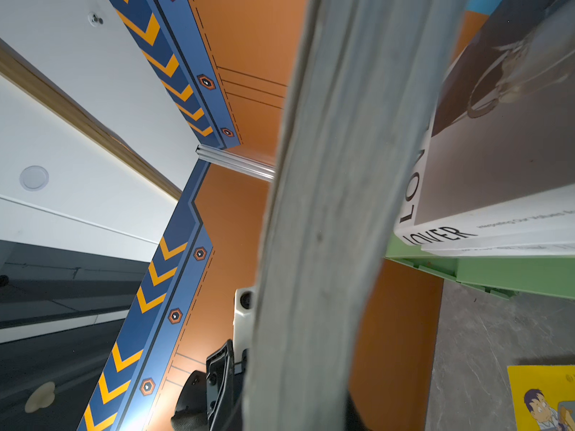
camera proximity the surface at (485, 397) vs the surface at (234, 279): The surface at (485, 397)
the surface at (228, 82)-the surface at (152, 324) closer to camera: The surface at (228, 82)
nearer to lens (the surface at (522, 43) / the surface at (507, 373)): The surface at (522, 43)
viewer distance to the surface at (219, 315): 80.7 centimetres
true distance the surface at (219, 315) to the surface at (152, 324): 21.3 centimetres
